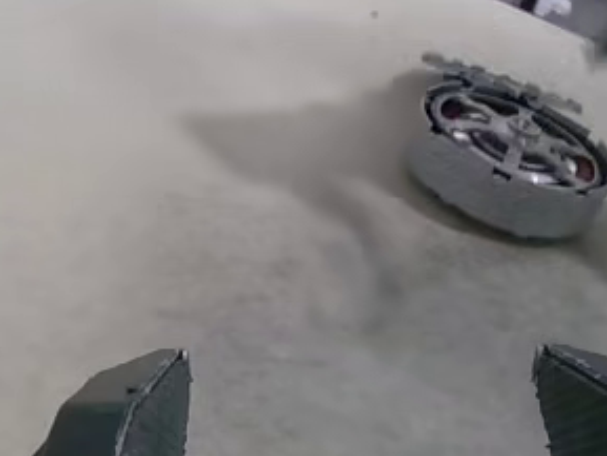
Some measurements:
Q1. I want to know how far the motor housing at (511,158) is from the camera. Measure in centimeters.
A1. approx. 32.6 cm

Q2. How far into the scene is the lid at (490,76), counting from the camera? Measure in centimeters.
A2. approx. 38.7 cm

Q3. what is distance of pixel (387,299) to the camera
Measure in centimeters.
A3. approx. 27.9 cm

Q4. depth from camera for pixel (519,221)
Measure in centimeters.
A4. approx. 32.1 cm

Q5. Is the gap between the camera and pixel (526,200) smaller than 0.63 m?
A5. yes

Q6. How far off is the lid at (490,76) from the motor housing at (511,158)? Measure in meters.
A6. approx. 0.075 m

